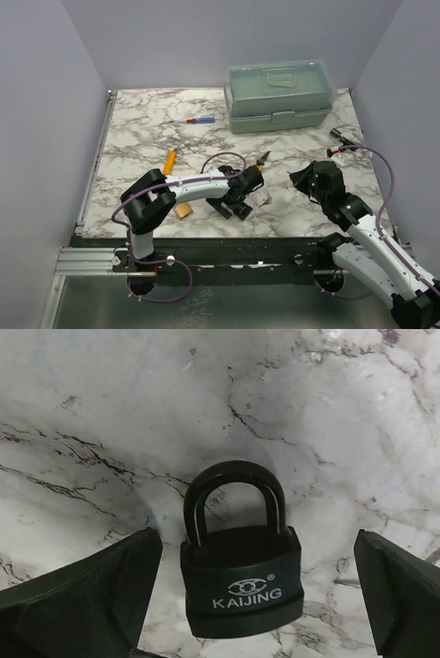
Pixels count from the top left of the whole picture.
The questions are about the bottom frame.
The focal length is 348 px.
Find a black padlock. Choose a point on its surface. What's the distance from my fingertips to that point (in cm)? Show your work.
Where the fingertips would meet: pixel (256, 538), depth ~ 14.9 cm
Black padlock: pixel (244, 579), depth ~ 14.7 cm
Ahead = object depth - fingertip depth = 14.7 - 14.9 = -0.2 cm
Right of the fingertips ~ -0.5 cm
Down from the fingertips ~ 1.7 cm
Total distance = sqrt(ahead**2 + right**2 + down**2) = sqrt((-0.2)**2 + (-0.5)**2 + 1.7**2) = 1.8 cm
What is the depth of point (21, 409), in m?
0.112
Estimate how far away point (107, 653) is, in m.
0.103
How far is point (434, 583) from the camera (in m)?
0.087
